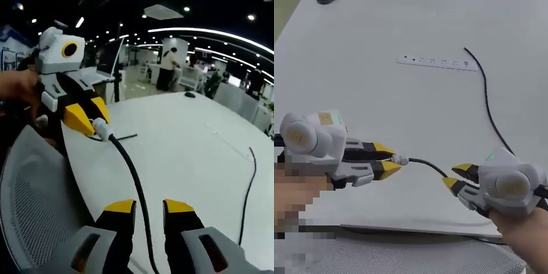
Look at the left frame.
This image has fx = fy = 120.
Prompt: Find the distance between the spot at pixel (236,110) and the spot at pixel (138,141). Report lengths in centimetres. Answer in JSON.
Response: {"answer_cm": 102.7}

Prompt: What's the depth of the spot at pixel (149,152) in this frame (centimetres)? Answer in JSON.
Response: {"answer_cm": 38.4}

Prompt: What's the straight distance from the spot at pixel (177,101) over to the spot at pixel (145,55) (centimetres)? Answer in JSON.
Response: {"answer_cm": 545.9}

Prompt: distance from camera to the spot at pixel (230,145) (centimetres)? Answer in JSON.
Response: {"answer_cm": 43.5}

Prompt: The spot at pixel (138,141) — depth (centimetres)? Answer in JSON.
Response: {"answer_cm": 42.4}

